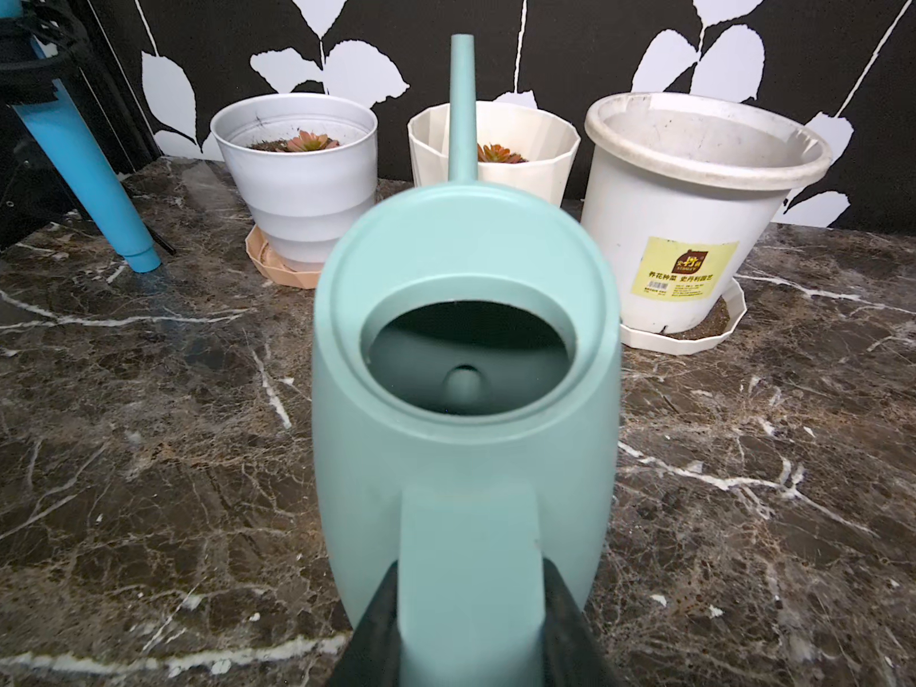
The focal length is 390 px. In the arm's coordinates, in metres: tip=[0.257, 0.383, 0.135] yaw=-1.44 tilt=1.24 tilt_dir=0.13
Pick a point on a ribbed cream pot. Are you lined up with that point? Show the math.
Ribbed cream pot: at (529, 178)
Spot straight below the gripper: (469, 573)
Gap right in the image: about 0.041 m
Gap up in the image: about 0.245 m
Image right, in the arm's axes = (cos(yaw), sin(yaw)) = (cos(-1.44), sin(-1.44)) = (0.130, -0.991)
Image up, in the arm's axes = (-sin(yaw), cos(yaw)) = (0.991, 0.130)
Move = gap right * image right + gap up * image up = 0.041 * (0.130, -0.991) + 0.245 * (0.991, 0.130) = (0.248, -0.009) m
Target = tip + move = (0.257, 0.383) + (0.248, -0.009) = (0.505, 0.374) m
Distance to move = sqrt(0.248^2 + (-0.009)^2) = 0.248 m
Lined up (within 0.02 m)? 0.248 >= 0.02, so no
